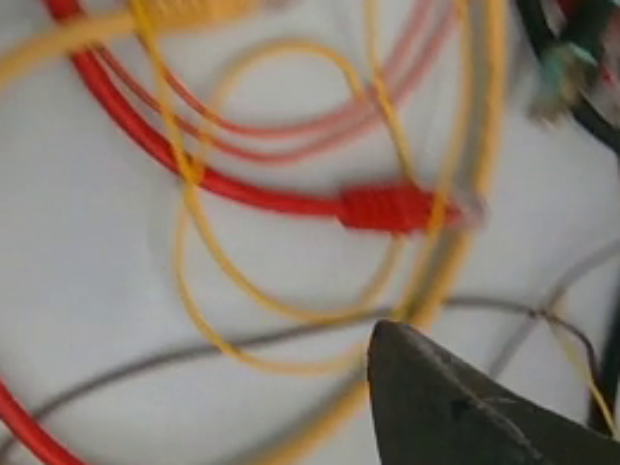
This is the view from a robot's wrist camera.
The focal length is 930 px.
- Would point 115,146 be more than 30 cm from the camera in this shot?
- no
